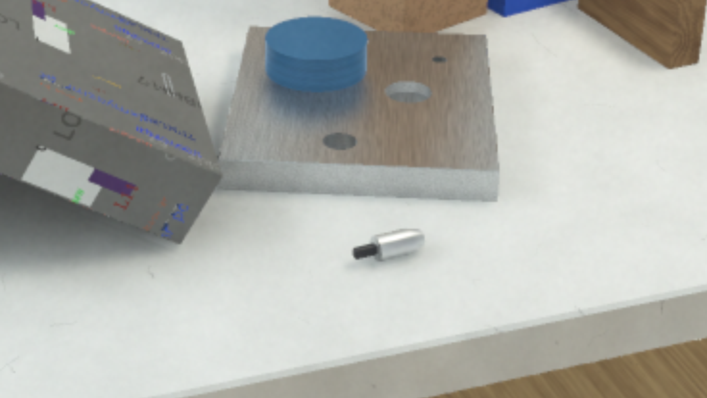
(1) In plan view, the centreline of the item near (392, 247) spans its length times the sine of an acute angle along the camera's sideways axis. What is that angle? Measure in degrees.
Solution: Approximately 63°
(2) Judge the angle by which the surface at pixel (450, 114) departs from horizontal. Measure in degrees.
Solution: Approximately 0°
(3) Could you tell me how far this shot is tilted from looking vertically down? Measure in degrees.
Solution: Approximately 59°
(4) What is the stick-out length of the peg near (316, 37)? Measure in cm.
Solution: Approximately 2 centimetres
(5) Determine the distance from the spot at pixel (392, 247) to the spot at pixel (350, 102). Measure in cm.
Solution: Approximately 12 centimetres
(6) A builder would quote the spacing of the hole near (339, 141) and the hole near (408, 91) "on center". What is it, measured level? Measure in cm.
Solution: Approximately 7 centimetres
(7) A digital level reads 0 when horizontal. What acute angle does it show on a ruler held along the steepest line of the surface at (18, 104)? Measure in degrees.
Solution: Approximately 90°
